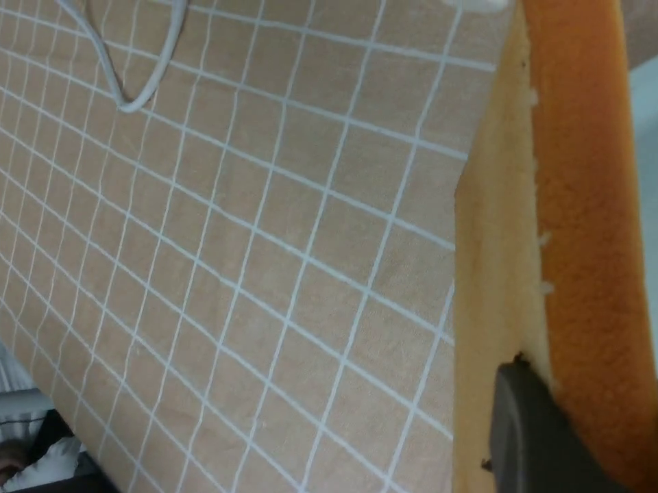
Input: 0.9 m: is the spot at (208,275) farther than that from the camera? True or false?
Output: false
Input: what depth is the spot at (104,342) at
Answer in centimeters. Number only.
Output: 51.5
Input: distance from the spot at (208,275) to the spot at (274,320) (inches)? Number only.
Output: 2.9
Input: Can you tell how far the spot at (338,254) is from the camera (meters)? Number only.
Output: 0.348
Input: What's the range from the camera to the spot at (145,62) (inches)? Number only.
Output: 19.6
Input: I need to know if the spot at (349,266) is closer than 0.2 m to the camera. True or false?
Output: false
